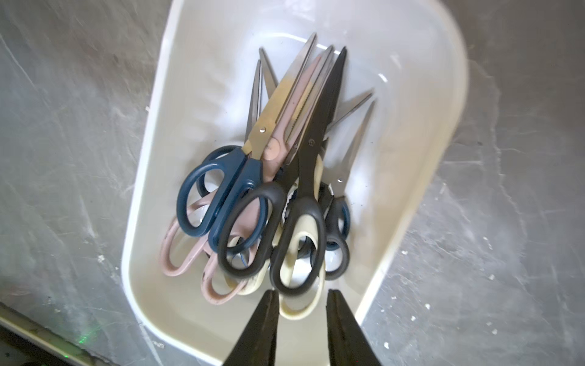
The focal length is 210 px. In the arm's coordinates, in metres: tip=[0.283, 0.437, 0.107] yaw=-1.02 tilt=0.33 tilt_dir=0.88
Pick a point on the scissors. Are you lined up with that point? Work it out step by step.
Scissors: pixel (305, 216)
Going straight down, the gripper lands at: (307, 237)
Gap right in the image ≈ 0.000 m
Gap up in the image ≈ 0.022 m
Image right, in the arm's axes = (cos(yaw), sin(yaw)) = (cos(-1.02), sin(-1.02)) = (0.523, -0.852)
Image up, in the arm's axes = (-sin(yaw), cos(yaw)) = (0.852, 0.523)
Move = gap right × image right + gap up × image up = 0.000 × (0.523, -0.852) + 0.022 × (0.852, 0.523) = (0.019, 0.012) m
New position = tip + move = (0.283, 0.437) + (0.019, 0.012) = (0.302, 0.449) m
Length of the move = √(0.019² + 0.012²) = 0.022 m
Lined up (within 0.02 m)? 0.022 ≥ 0.02, so no
